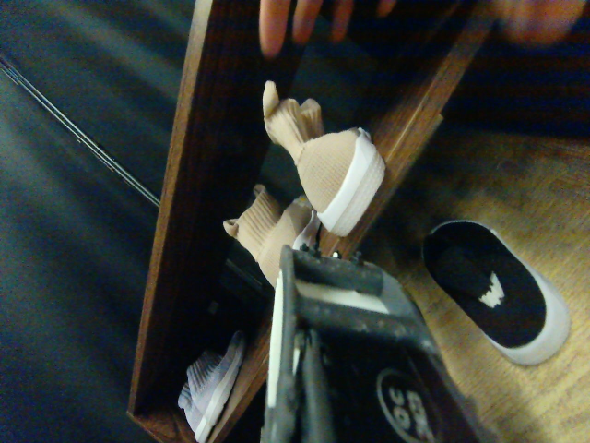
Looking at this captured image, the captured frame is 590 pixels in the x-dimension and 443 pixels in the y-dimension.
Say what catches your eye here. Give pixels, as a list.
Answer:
- askew beige shoe [337, 167]
- lavender shoe [211, 388]

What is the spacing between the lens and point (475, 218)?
0.229 meters

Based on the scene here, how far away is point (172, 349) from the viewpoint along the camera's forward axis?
0.318 meters

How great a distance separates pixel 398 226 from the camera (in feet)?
1.150

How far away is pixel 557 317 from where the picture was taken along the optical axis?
0.134 meters

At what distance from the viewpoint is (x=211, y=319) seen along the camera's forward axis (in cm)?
36.9

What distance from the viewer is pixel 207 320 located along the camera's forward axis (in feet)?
1.205

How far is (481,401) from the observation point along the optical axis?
0.515ft
